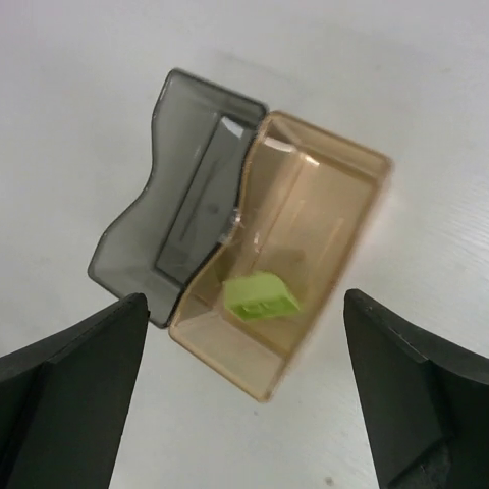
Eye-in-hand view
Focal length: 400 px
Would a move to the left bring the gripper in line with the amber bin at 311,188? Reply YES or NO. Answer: NO
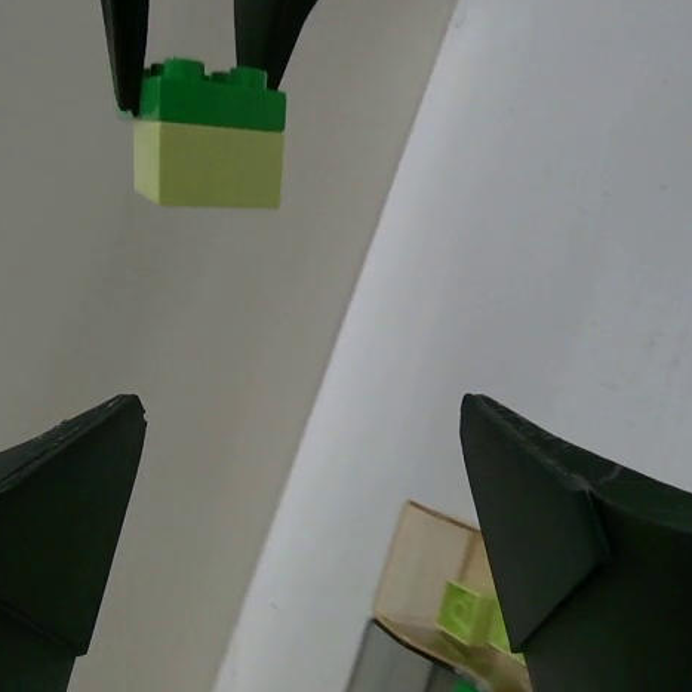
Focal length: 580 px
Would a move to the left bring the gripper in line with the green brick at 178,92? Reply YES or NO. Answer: YES
